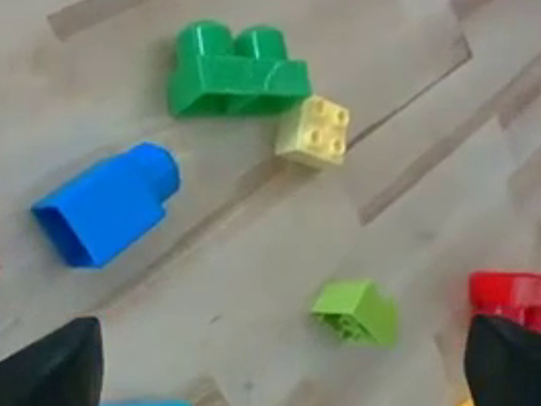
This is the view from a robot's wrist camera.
Query: Compared with the spot at pixel (207, 142), is the spot at pixel (396, 128) closer to the camera? Answer yes or no.
Result: No
Query: Am I right that the spot at pixel (392, 179) is closer to the camera than the spot at pixel (255, 277), or not? Answer yes or no.
Result: No
Query: So how far away from us is the spot at pixel (181, 363) in this picture?
Result: It's roughly 31cm from the lens.
